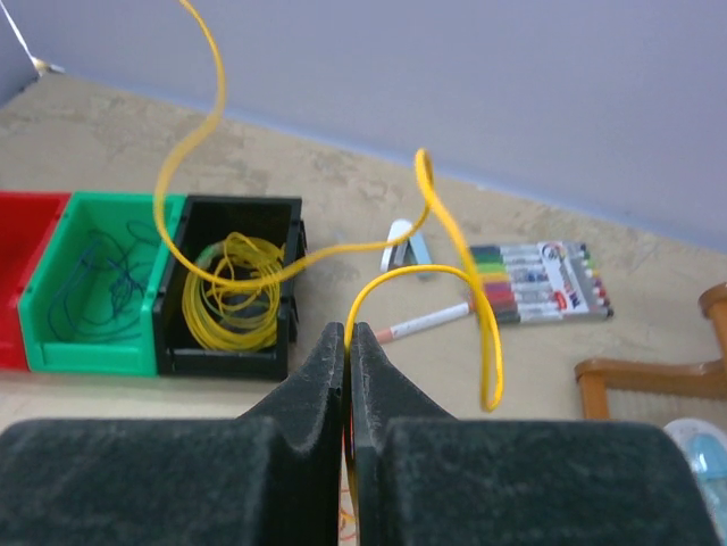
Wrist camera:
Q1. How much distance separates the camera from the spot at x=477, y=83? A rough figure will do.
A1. Around 534 mm.

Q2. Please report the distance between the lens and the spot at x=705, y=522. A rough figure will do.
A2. Around 31 mm.

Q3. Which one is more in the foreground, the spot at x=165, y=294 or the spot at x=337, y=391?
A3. The spot at x=337, y=391.

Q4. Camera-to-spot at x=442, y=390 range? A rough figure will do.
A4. Around 472 mm.

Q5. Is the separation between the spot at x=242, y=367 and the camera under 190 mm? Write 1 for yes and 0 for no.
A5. 0

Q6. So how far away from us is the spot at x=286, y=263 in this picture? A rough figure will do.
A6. Around 459 mm.

